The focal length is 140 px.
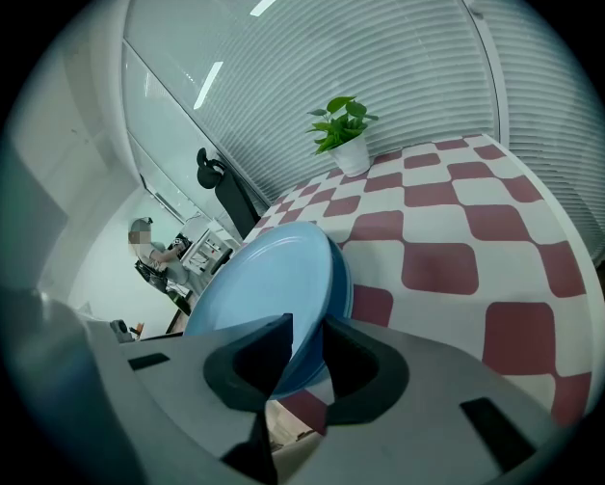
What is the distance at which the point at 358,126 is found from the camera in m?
0.296

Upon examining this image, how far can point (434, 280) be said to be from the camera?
0.389 feet

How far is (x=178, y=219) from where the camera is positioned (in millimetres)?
2704

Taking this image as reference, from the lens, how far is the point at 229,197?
0.739 m

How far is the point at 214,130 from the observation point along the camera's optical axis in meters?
0.583

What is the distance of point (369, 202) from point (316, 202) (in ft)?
0.540

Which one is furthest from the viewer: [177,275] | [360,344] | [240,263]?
[177,275]

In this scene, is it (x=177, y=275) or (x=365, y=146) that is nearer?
(x=365, y=146)

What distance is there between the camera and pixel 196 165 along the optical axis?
2.795ft

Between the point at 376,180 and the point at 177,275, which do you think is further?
the point at 177,275

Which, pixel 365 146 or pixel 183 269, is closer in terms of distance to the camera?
pixel 365 146

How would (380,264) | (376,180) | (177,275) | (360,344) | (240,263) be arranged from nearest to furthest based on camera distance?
(360,344), (380,264), (240,263), (376,180), (177,275)

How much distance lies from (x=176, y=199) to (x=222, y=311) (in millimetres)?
2234

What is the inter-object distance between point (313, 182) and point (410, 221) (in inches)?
16.80

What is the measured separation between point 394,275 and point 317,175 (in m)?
0.526

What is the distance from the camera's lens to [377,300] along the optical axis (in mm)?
146

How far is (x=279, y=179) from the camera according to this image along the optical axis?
71.3cm

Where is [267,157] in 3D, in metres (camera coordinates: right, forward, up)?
(-0.169, 0.626, 0.404)

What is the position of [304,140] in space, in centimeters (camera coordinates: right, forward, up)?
(0.7, 48.9, 39.2)

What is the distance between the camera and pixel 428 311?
0.346 feet

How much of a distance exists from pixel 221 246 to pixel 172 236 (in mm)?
1918

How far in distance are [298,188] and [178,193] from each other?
5.661 ft

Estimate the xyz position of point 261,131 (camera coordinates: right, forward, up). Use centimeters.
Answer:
(-17.6, 52.0, 47.2)
